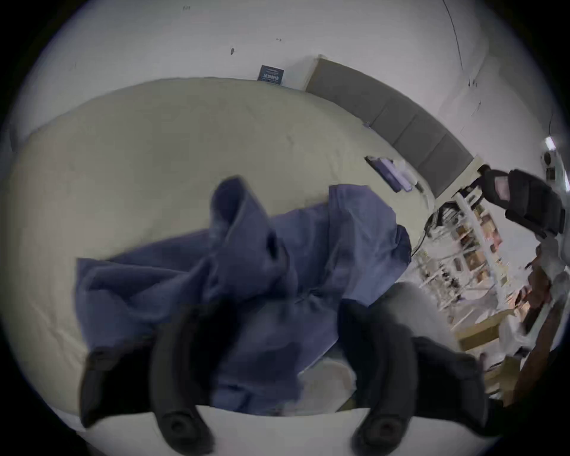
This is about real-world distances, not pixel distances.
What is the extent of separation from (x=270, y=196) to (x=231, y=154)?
9.3cm

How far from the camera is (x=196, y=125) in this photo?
0.241 metres

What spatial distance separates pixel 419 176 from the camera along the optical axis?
0.574 metres

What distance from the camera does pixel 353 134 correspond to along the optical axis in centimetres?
54.8

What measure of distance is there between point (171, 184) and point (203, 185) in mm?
39

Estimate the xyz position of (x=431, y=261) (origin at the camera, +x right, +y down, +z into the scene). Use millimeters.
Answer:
(1329, 294, 1136)

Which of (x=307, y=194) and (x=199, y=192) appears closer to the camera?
(x=199, y=192)

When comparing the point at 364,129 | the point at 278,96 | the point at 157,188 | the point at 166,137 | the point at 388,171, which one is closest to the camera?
the point at 157,188

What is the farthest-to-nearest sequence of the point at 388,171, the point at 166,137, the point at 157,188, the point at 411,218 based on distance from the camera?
the point at 388,171 → the point at 411,218 → the point at 166,137 → the point at 157,188

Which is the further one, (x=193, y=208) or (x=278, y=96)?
(x=278, y=96)

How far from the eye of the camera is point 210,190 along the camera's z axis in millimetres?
173

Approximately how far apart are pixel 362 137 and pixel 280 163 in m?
0.530

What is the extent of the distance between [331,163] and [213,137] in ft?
0.760

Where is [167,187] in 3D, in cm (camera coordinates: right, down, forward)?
(-12.9, -4.6, 15.3)

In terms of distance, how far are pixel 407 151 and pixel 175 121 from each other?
0.872 m

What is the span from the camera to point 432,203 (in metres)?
0.507

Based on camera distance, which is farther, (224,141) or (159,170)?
(224,141)

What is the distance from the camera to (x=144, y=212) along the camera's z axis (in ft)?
0.417

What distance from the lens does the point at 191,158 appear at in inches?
7.48

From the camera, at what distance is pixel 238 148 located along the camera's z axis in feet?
0.777

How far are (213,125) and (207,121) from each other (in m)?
0.022

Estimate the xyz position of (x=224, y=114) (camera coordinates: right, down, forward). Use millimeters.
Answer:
(-134, -253, 301)

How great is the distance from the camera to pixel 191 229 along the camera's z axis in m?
0.139
